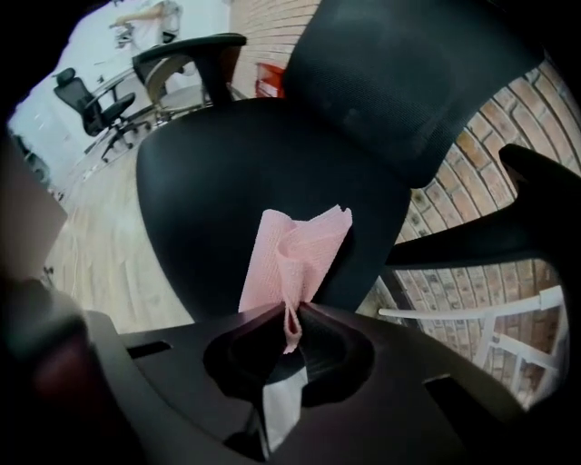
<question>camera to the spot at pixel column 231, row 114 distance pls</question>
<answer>23.7 cm</answer>
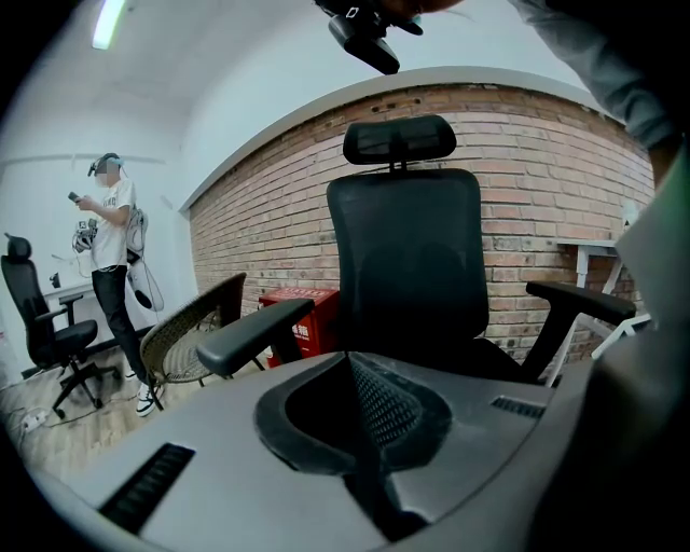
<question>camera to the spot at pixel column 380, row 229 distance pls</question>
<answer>50.2 cm</answer>
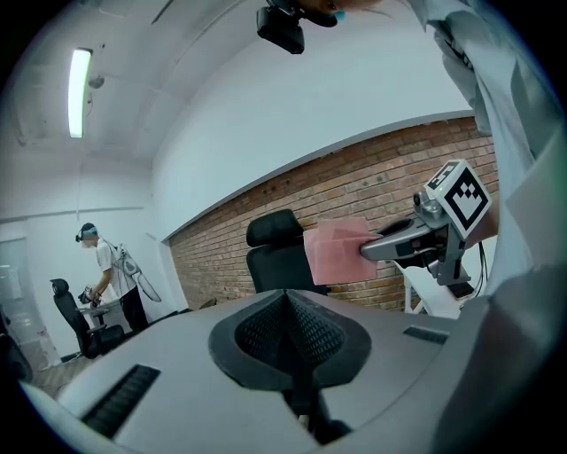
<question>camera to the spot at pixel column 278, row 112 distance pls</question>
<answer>71.3 cm</answer>
